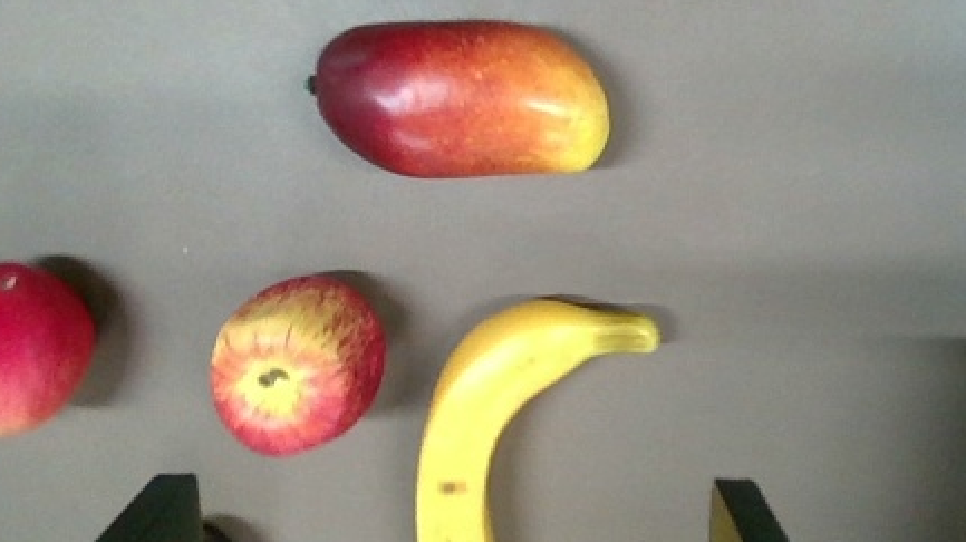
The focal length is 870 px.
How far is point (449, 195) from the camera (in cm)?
39.1
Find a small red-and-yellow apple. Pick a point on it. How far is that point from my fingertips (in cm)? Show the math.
Where the fingertips would meet: at (454, 523), depth ≈ 16.4 cm
Small red-and-yellow apple: at (297, 360), depth ≈ 34.6 cm
Ahead = object depth - fingertip depth = 34.6 - 16.4 = 18.2 cm
Right of the fingertips ≈ -7.4 cm
Down from the fingertips ≈ 0.3 cm
Distance = sqrt(ahead^2 + right^2 + down^2) = sqrt(18.2^2 + (-7.4)^2 + 0.3^2) = 19.6 cm
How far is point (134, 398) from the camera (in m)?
0.436
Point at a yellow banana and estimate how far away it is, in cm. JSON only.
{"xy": [478, 473], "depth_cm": 37.1}
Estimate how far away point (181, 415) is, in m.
0.433
